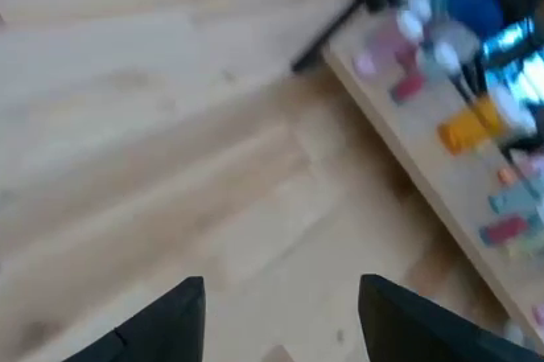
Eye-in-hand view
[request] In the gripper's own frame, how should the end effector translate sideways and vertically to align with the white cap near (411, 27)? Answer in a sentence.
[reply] To center the white cap near (411, 27) on the tool axis, the gripper moves 13.2 centimetres to the right and 8.7 centimetres up.
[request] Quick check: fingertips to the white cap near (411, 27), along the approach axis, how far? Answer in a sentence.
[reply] Along the gripper's pointing direction, the white cap near (411, 27) lies ahead of the fingertips by 30.0 centimetres.
